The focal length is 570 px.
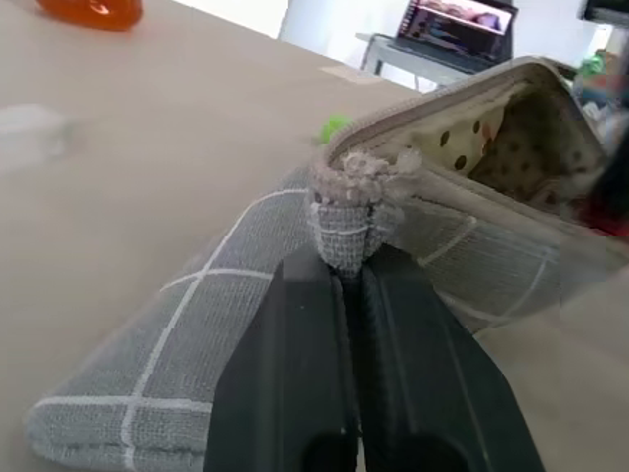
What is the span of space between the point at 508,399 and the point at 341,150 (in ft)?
0.154

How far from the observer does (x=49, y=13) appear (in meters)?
0.553

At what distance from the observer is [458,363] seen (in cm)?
6.7

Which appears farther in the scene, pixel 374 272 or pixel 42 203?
pixel 42 203

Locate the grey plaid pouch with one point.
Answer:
[239,315]

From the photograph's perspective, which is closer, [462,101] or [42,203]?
[462,101]

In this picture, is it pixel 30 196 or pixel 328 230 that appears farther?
pixel 30 196

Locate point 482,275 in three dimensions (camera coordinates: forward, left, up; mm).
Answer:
(123, -36, -8)

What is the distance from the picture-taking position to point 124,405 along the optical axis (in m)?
0.106

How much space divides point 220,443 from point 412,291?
0.031m

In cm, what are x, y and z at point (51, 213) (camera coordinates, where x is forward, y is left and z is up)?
(23.0, 11.0, 0.9)

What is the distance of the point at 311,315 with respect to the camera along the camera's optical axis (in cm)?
7.1

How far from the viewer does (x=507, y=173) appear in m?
0.186

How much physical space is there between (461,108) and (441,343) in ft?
0.295

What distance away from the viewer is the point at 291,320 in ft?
0.229

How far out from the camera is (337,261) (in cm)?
8.2

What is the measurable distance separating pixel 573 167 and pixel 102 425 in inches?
6.22

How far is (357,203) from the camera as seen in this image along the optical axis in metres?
0.082
